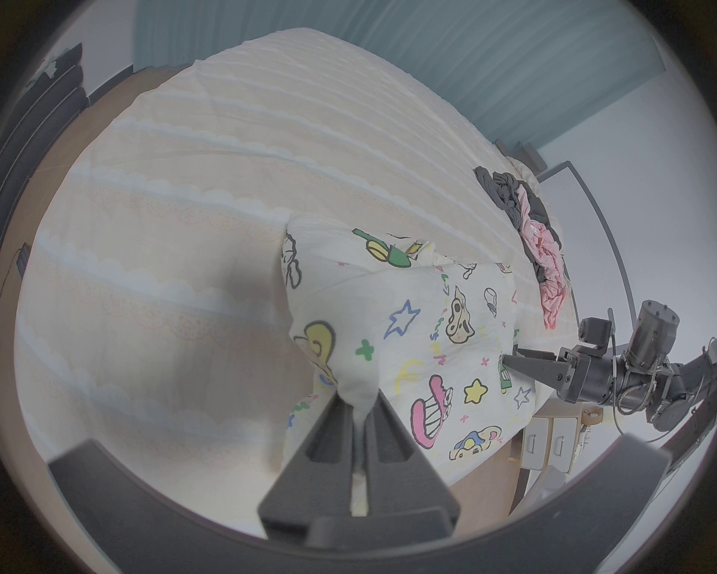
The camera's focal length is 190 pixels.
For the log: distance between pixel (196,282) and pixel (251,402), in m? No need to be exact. 0.08 meters
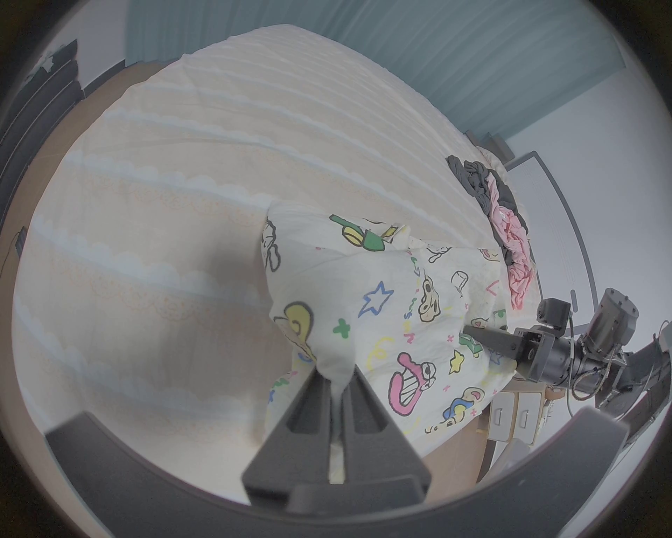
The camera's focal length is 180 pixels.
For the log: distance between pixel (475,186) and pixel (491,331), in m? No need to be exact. 0.49 meters
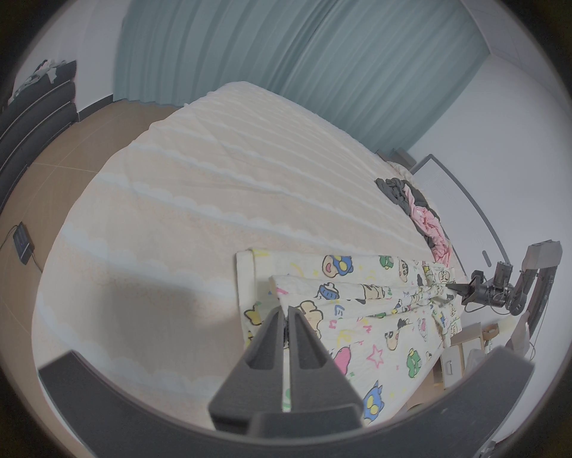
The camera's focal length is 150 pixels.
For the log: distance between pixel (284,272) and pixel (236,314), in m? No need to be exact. 0.06 meters
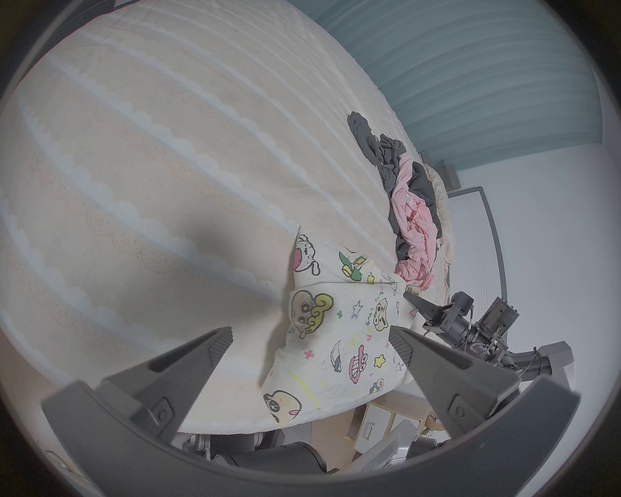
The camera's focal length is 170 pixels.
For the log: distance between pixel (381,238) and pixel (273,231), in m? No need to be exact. 0.26 meters
